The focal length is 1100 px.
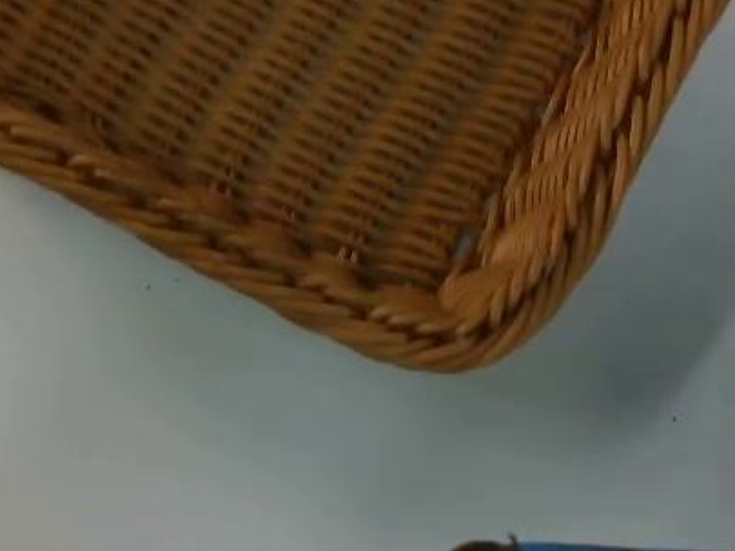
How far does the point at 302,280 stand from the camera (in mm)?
280

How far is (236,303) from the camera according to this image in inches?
13.58

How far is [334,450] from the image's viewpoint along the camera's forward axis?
0.327m

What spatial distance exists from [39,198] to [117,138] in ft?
0.107

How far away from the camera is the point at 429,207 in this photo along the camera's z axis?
1.122 ft

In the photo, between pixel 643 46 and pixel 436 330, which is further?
pixel 643 46

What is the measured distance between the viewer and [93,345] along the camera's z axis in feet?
1.120

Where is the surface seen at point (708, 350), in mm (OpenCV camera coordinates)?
(102, 23, 335)

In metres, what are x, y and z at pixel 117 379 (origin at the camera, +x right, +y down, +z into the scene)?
(-0.077, 0.032, 0.337)

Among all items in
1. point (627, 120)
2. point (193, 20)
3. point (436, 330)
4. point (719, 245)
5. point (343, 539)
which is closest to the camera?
point (436, 330)

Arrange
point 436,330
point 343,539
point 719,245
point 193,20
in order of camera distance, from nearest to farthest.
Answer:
point 436,330 < point 343,539 < point 719,245 < point 193,20

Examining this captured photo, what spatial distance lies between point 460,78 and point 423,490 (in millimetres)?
132

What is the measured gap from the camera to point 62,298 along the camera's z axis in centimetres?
34.7

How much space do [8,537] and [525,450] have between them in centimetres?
15.4

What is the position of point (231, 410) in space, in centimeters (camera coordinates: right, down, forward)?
(-4.1, 4.1, 33.3)

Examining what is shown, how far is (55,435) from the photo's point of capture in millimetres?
332

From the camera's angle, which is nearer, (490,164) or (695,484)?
(695,484)

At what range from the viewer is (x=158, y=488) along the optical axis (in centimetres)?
32.5

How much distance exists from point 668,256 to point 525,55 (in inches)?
3.10

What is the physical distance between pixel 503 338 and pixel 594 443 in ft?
0.237

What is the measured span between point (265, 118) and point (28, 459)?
0.425 ft

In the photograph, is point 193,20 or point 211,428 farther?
point 193,20

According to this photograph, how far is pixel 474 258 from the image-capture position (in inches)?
13.20
